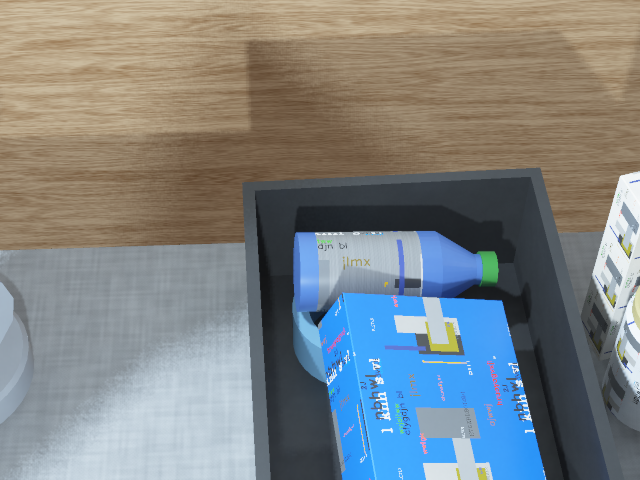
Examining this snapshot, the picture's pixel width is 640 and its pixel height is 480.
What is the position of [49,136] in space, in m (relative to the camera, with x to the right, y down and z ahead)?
(-0.332, -0.127, 1.484)

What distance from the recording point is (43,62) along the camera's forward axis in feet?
4.574

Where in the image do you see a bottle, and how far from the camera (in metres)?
(384, 266), 0.989 metres

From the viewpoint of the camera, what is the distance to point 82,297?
1.110 m

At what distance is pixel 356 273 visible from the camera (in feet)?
3.235

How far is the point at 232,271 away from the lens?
44.53 inches

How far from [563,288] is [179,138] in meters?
0.665

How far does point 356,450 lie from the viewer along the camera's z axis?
89.8 centimetres

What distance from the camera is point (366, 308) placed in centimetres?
94.0

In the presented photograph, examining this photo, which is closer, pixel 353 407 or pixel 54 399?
pixel 353 407

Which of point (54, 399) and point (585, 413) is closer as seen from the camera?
point (585, 413)

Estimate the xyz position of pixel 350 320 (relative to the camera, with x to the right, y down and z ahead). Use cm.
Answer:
(2.3, 6.2, 92.9)

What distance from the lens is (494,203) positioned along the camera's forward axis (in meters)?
1.071

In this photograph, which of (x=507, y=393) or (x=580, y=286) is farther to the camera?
(x=580, y=286)

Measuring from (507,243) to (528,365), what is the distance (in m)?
0.120

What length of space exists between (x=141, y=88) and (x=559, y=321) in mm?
657

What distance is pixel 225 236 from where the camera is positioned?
1.641 m

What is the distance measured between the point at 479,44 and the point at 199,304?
50.9cm
